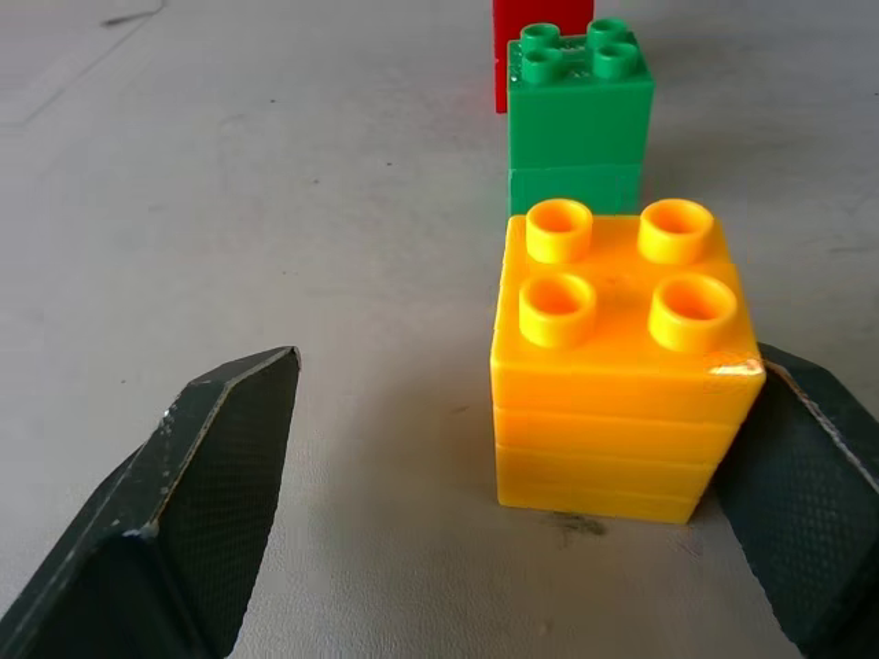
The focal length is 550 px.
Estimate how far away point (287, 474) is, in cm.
9.6
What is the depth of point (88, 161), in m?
0.190
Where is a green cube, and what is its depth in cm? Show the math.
Pixel: (581, 89)
Edge pixels: (509, 96), (653, 90)
Apparent size = √((653 − 509)² + (96 − 90)²) = 144 px
Real size ≈ 3.0 cm
Distance = focal length × real size / apparent size = 550 × 3.0 / 144 = 11.5 cm
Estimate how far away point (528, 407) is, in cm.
7.1
